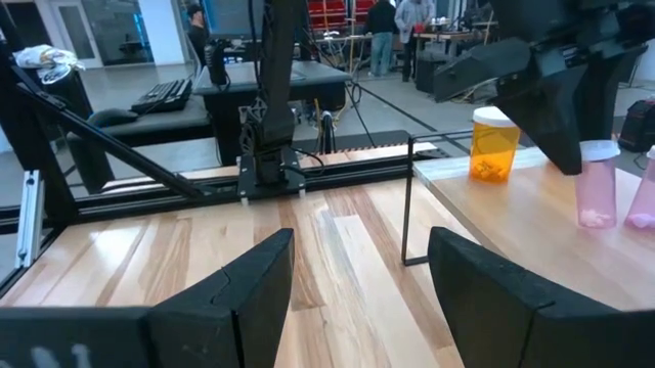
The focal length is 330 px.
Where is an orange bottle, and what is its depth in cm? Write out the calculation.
Location: (492, 143)
Edges: (472, 143), (516, 146)
Apparent span = sqrt((516 - 472)^2 + (146 - 143)^2) = 44 px
Physical span ≈ 4.0 cm
Distance from the camera = focal length * physical span / apparent span = 330 * 4.0 / 44 = 30.0 cm
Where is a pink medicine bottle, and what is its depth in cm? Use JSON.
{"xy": [597, 189], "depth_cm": 23.1}
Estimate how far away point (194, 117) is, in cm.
95.6
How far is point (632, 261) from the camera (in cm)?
21.8
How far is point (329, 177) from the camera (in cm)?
66.3
